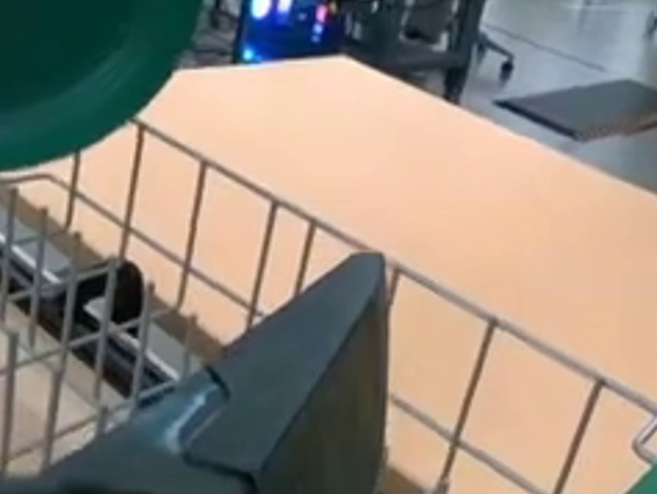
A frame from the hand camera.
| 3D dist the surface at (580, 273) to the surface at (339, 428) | 34.2 inches. |
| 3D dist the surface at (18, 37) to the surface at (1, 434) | 9.6 inches. |
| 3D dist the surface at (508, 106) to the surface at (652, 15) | 80.8 inches. |
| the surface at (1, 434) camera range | 22.7 inches. |
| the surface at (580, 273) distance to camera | 36.0 inches. |
